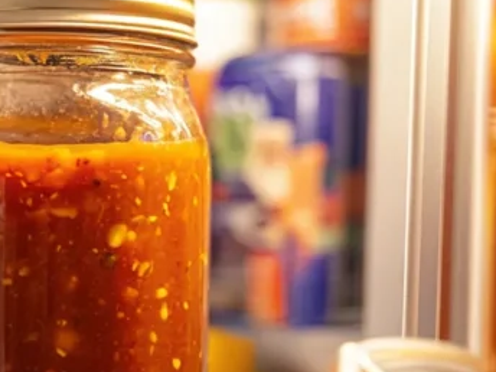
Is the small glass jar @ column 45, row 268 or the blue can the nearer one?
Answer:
The small glass jar.
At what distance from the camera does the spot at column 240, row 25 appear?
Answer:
Close to 603 mm.
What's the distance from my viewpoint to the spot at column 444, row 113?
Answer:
I'd estimate 548 mm.
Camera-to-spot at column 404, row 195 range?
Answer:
The depth is 549 mm.
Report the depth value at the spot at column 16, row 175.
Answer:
The depth is 433 mm.
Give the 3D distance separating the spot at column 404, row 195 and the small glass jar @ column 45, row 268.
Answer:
~162 mm
